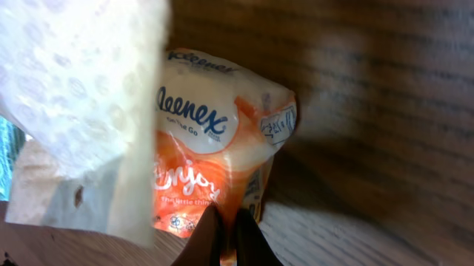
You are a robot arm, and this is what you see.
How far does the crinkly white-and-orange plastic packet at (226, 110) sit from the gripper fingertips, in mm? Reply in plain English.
The distance separating the crinkly white-and-orange plastic packet at (226, 110) from the fingertips is 46 mm.
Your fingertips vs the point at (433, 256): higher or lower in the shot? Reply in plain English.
In the shot, the fingertips appear higher than the point at (433, 256).
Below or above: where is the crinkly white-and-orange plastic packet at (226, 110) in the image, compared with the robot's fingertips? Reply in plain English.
The crinkly white-and-orange plastic packet at (226, 110) appears above the robot's fingertips in the image.
